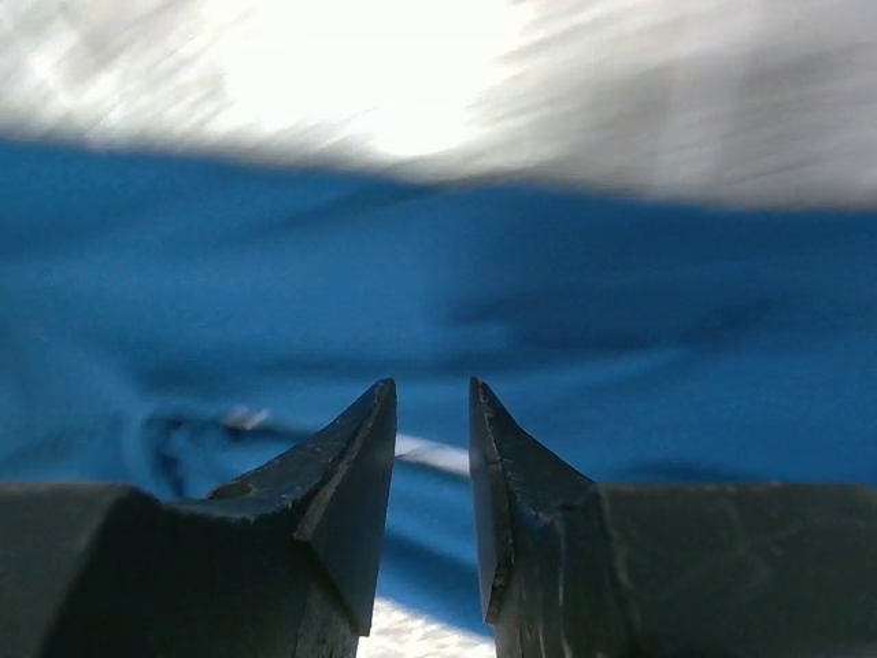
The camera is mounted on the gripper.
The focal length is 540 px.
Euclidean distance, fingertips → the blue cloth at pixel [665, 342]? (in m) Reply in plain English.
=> Right now, the blue cloth is 0.067 m from the gripper tips.
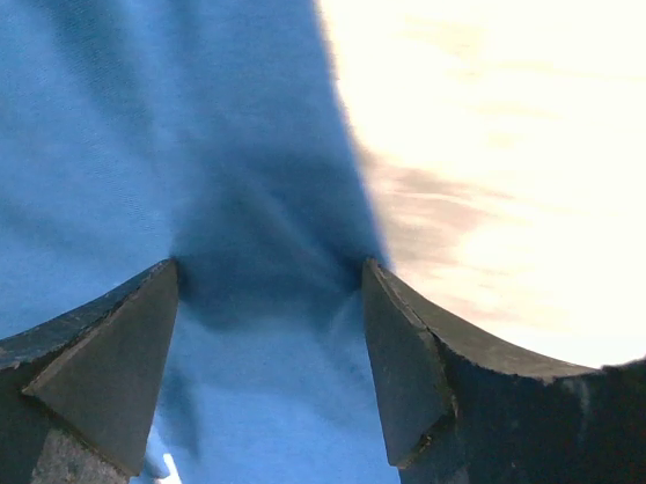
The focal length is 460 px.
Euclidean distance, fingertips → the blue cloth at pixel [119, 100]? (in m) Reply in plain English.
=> Right now, the blue cloth is 0.070 m from the gripper tips.
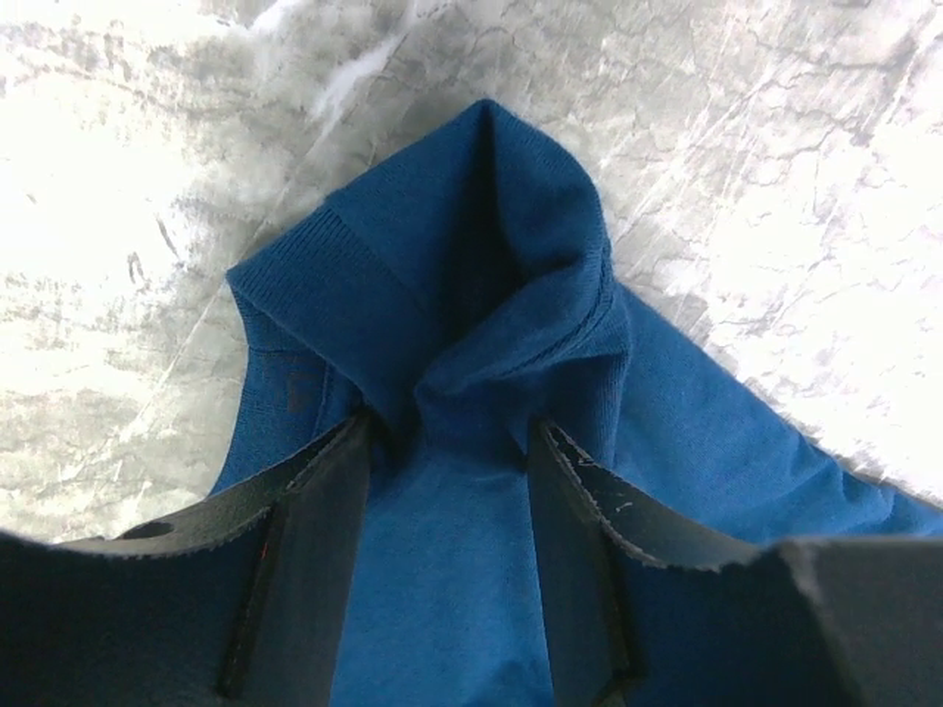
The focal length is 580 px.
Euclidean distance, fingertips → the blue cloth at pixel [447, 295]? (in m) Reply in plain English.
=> Right now, the blue cloth is 0.036 m from the gripper tips.
